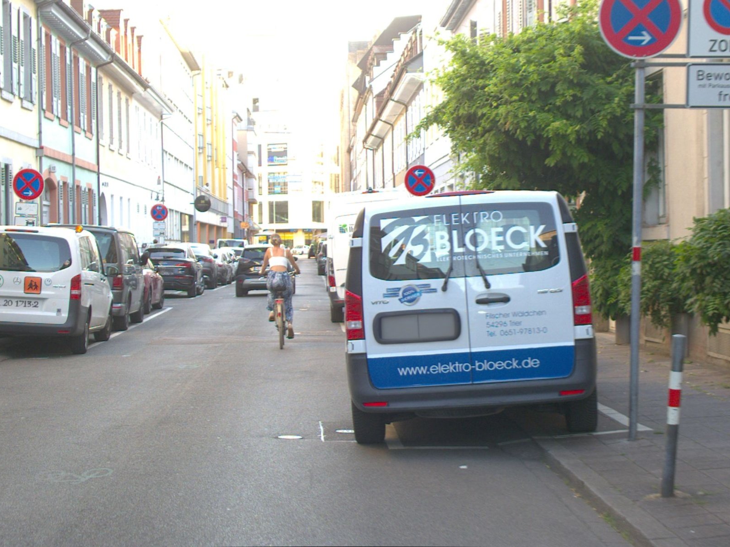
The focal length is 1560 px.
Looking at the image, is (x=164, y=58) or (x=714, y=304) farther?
(x=164, y=58)

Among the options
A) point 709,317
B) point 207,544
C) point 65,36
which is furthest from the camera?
point 65,36

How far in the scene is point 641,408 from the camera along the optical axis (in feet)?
44.5

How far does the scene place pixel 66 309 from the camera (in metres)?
22.6

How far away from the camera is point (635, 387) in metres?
15.3

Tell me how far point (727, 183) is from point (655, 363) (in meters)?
2.24

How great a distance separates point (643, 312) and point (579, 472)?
11.0 m

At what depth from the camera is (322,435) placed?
42.0 ft

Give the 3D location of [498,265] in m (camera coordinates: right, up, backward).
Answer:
(0.96, 0.06, -11.22)

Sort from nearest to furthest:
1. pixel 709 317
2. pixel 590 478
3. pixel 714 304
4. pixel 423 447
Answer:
pixel 590 478 < pixel 423 447 < pixel 714 304 < pixel 709 317

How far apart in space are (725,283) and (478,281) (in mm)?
4275

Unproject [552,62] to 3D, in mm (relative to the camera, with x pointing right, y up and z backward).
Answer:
(2388, 2668, -19942)

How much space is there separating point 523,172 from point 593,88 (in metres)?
2.04

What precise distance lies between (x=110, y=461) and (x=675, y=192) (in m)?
11.1

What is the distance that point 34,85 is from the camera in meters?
38.5

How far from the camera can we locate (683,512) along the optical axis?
8.60m

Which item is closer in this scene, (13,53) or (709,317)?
(709,317)

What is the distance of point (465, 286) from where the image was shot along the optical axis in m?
11.2

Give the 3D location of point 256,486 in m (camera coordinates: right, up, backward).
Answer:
(-0.69, -1.34, -9.90)

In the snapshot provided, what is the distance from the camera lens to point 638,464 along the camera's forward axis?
10487mm

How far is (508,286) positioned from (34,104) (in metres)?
29.3

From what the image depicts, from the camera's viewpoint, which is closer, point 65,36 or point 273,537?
point 273,537

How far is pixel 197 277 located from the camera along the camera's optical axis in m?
46.8
